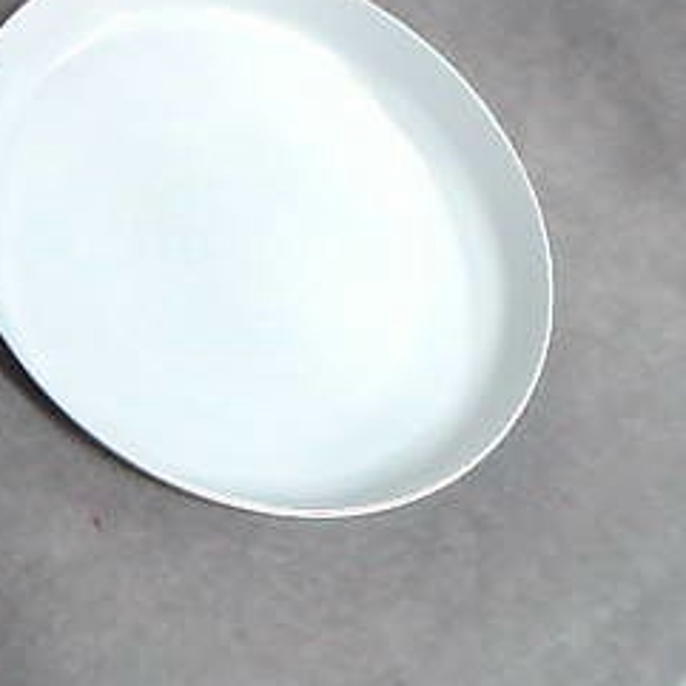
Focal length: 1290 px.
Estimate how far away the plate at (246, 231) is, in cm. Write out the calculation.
Real size: about 18.8 cm
Edge pixels: (23, 4), (480, 461)
Size in pixels = sqrt((480 - 23)^2 + (461 - 4)^2) = 646 px
Depth = focal length * real size / size in pixels = 1290 * 18.8 / 646 = 37.5 cm
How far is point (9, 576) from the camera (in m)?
0.331
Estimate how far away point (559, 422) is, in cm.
41.4
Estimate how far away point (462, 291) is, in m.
0.413
